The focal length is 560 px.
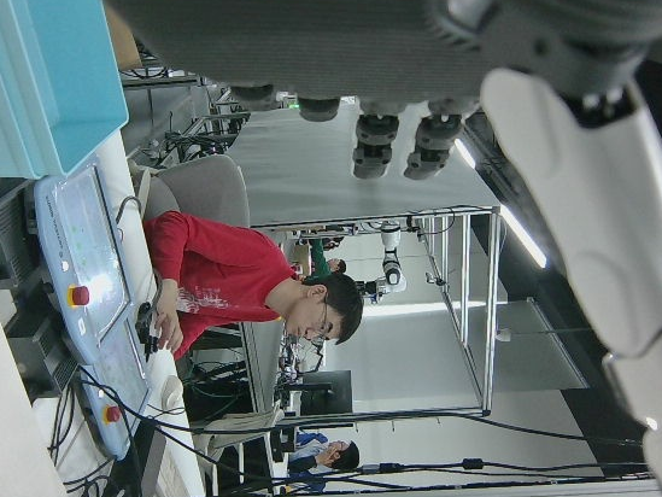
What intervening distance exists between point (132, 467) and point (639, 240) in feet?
3.989

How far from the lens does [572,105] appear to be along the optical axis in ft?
0.380

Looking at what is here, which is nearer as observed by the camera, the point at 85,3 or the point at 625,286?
the point at 625,286

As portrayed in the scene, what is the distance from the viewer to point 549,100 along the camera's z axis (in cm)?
10.8

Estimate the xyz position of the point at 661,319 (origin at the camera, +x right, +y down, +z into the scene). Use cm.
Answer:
(8.8, 1.9, 15.0)

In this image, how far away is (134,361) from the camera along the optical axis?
1.156m

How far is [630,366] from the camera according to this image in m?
0.171

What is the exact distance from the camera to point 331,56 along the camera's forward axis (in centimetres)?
9.6

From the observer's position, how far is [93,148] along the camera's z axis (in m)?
0.703

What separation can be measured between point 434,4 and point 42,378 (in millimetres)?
881

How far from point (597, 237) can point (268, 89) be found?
8.9 centimetres

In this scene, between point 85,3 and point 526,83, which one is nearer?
point 526,83

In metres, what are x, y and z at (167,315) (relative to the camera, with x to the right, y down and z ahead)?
(-0.415, 0.169, 1.408)

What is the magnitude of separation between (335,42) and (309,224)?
2404mm

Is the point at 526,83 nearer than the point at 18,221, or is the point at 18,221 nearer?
the point at 526,83

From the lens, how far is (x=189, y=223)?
1.673m

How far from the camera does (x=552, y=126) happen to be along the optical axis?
118 millimetres

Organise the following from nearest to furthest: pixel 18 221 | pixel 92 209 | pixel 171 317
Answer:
1. pixel 18 221
2. pixel 92 209
3. pixel 171 317

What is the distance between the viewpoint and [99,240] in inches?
36.46

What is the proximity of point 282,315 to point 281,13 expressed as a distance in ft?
5.535

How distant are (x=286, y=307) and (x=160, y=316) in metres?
0.447

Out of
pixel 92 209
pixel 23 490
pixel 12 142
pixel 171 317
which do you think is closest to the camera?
pixel 12 142

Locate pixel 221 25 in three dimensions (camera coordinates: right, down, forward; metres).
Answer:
(-0.018, -0.037, 0.091)
